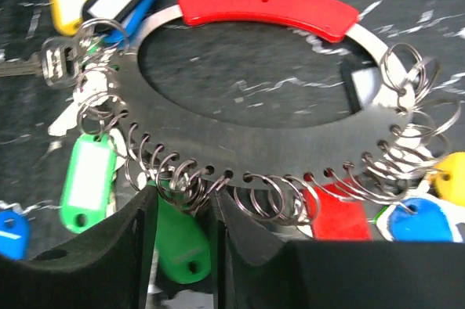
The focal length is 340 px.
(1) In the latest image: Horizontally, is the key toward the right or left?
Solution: left
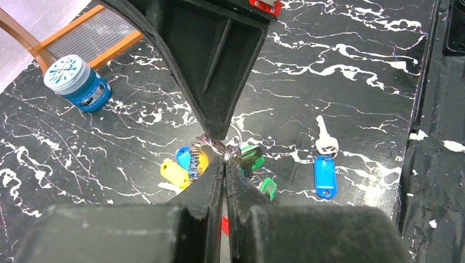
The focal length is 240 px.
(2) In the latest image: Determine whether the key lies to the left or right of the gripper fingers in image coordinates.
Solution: right
